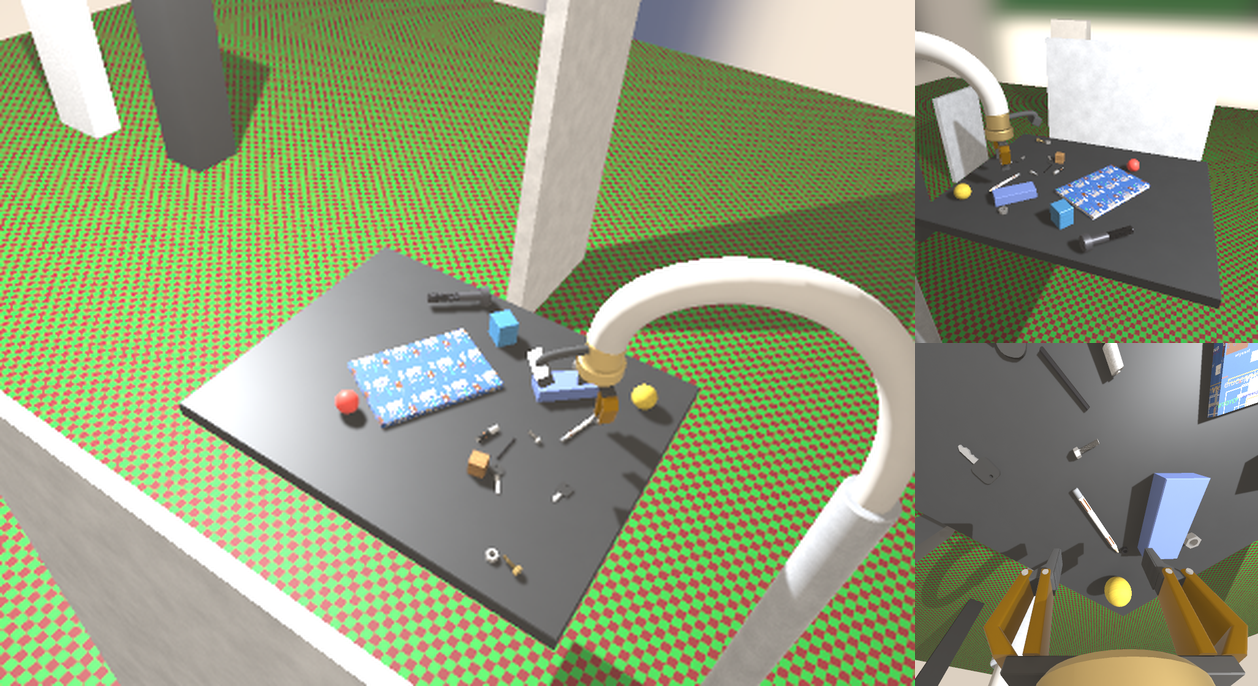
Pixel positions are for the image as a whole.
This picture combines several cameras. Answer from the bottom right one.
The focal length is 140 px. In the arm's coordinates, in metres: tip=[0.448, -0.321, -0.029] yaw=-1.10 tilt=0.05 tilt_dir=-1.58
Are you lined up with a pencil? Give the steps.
Pencil: pixel (1094, 518)
Spot straight below the gripper: (1095, 524)
Offset right in the image ≈ -0.002 m
Offset up in the image ≈ 0.009 m
Image right, in the arm's axes = (cos(yaw), sin(yaw)) = (cos(-1.10), sin(-1.10)) = (0.454, -0.891)
Image up, in the arm's axes = (-sin(yaw), cos(yaw)) = (0.891, 0.454)
Move = offset right · image right + offset up · image up = -0.002 · (0.454, -0.891) + 0.009 · (0.891, 0.454) = (0.007, 0.006) m
New position = tip + move = (0.448, -0.321) + (0.007, 0.006) = (0.455, -0.315) m
Distance to move = √(0.007² + 0.006²) = 0.009 m
Lined up (within 0.02 m)? 0.009 < 0.02, so yes
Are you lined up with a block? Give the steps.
Block: pixel (1171, 512)
Spot straight below the gripper: (1095, 524)
Offset right in the image ≈ 0.082 m
Offset up in the image ≈ 0.024 m
Image right, in the arm's axes = (cos(yaw), sin(yaw)) = (cos(-1.10), sin(-1.10)) = (0.454, -0.891)
Image up, in the arm's axes = (-sin(yaw), cos(yaw)) = (0.891, 0.454)
Move = offset right · image right + offset up · image up = 0.082 · (0.454, -0.891) + 0.024 · (0.891, 0.454) = (0.059, -0.062) m
New position = tip + move = (0.448, -0.321) + (0.059, -0.062) = (0.507, -0.383) m
Distance to move = √(0.059² + (-0.062)²) = 0.086 m
Lined up (within 0.02 m)? 0.086 ≥ 0.02, so no
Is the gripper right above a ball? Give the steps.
Ball: pixel (1118, 591)
Spot straight below the gripper: (1095, 524)
Offset right in the image ≈ 0.032 m
Offset up in the image ≈ -0.103 m
Image right, in the arm's axes = (cos(yaw), sin(yaw)) = (cos(-1.10), sin(-1.10)) = (0.454, -0.891)
Image up, in the arm's axes = (-sin(yaw), cos(yaw)) = (0.891, 0.454)
Move = offset right · image right + offset up · image up = 0.032 · (0.454, -0.891) + (-0.103) · (0.891, 0.454) = (-0.077, -0.075) m
New position = tip + move = (0.448, -0.321) + (-0.077, -0.075) = (0.371, -0.396) m
Distance to move = √((-0.077)² + (-0.075)²) = 0.107 m
Lined up (within 0.02 m)? 0.107 ≥ 0.02, so no
